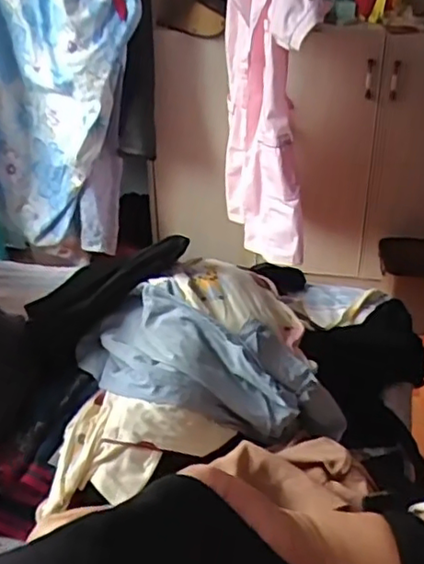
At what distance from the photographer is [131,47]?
1.802 meters

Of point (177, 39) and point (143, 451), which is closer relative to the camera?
point (143, 451)

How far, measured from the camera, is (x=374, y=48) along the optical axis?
1.705 metres

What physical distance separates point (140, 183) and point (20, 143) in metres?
0.403

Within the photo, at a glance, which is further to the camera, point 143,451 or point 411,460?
point 411,460

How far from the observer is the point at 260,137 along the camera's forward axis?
4.890ft

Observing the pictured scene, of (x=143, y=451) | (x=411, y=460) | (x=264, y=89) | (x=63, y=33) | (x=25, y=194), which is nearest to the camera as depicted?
(x=143, y=451)

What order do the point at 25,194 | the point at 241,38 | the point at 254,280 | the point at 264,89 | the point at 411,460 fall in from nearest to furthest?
the point at 411,460 < the point at 254,280 < the point at 264,89 < the point at 241,38 < the point at 25,194

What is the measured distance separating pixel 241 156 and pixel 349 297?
0.618 meters

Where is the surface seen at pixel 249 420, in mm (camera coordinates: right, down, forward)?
(50, 183, 822)

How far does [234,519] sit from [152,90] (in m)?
1.755

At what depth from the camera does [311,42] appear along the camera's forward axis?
1699mm

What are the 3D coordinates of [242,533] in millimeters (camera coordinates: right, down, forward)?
(13, 111, 275)

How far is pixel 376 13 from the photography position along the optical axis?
5.542 feet

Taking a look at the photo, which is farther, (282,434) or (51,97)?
(51,97)

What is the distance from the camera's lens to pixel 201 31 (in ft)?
5.967

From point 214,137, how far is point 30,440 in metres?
1.267

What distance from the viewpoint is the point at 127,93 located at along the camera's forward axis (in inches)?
72.37

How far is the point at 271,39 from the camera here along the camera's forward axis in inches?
53.18

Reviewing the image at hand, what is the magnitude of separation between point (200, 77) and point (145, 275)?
3.486ft

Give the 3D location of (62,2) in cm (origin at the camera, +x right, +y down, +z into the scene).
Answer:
(-43.4, -81.1, 177.2)

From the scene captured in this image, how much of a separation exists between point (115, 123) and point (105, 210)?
31.3cm

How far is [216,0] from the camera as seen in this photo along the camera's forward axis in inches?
73.30
